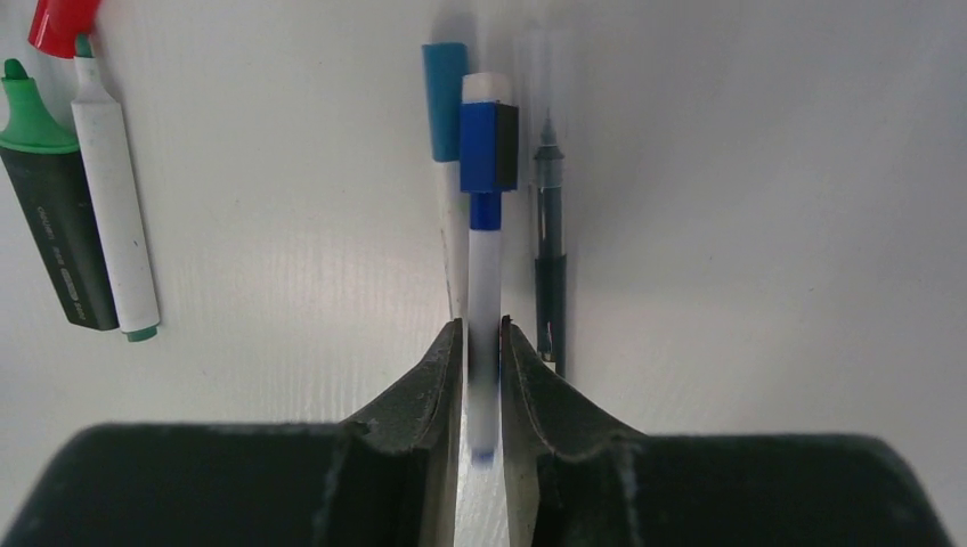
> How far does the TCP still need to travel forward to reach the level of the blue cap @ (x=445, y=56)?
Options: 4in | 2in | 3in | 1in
2in
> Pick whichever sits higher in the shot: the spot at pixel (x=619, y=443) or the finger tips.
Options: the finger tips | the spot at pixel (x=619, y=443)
the finger tips
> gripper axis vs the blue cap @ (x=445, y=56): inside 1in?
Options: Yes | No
No
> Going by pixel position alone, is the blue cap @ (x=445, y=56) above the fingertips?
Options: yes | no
yes
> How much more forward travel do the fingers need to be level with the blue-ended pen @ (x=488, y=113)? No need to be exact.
1in.
